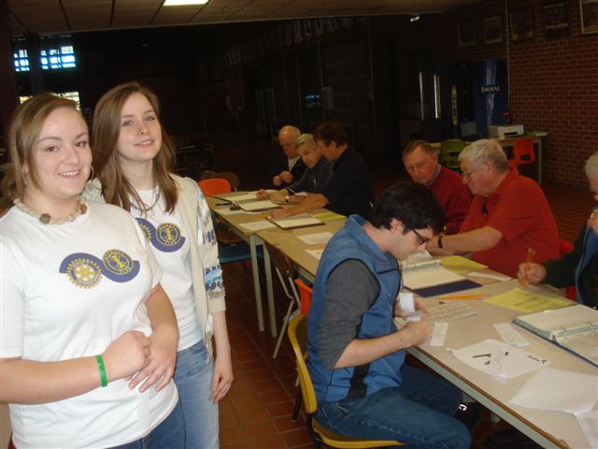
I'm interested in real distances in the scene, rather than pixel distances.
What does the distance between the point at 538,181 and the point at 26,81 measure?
14953 millimetres

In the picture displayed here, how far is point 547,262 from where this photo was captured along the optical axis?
2873 millimetres

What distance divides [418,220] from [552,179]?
27.0ft

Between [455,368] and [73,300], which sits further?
[455,368]

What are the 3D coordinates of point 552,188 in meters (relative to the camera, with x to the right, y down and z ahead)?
(3.90, -0.55, 9.05)

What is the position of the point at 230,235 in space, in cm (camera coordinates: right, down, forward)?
(-68, 11, 582)

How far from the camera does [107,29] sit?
35.9ft

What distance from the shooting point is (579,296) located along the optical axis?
2.63 meters

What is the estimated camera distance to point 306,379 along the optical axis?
7.17 ft

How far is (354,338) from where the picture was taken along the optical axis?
2088 mm

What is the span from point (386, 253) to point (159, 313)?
0.95m

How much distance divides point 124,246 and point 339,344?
88cm

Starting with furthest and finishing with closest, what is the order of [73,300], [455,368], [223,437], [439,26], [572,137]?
[439,26] > [572,137] > [223,437] > [455,368] > [73,300]

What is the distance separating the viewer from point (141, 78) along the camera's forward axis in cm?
2561

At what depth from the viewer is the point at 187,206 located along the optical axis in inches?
75.4

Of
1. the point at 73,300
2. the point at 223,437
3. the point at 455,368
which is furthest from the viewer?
the point at 223,437

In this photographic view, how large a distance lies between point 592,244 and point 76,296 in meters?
2.19

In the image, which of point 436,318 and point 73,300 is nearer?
point 73,300

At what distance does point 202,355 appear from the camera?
73.5 inches

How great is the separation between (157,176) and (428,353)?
113 cm

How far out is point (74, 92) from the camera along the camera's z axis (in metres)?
19.7

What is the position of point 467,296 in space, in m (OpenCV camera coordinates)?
(0.76, 0.32, 2.67)

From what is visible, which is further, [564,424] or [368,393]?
[368,393]
